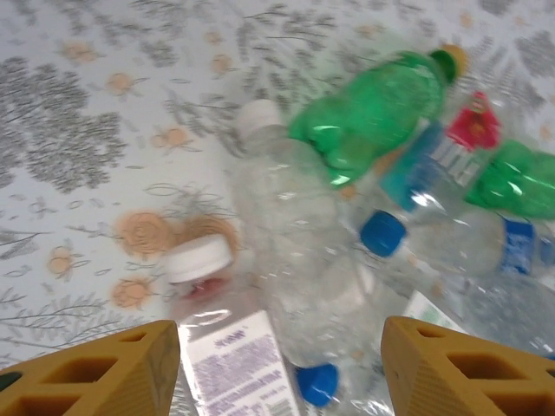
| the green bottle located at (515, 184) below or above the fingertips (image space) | above |
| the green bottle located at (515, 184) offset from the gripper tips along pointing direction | 19.5 centimeters |
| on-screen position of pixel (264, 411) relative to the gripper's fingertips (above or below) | below |
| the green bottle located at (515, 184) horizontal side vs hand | right |
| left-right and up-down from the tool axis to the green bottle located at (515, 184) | right 19.7 centimeters and down 3.1 centimeters |
